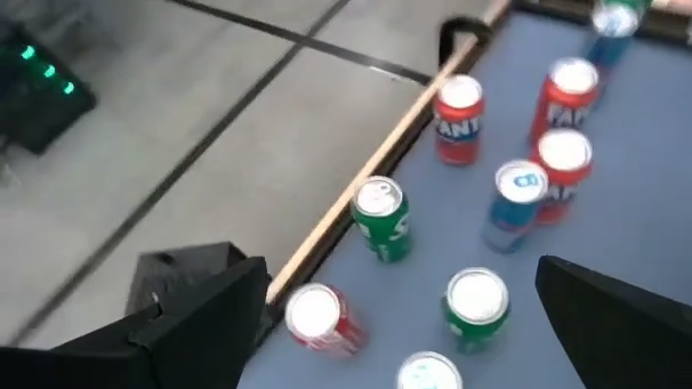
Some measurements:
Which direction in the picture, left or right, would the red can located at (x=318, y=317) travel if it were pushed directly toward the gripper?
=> Right.
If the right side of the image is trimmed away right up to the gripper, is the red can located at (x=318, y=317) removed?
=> No.
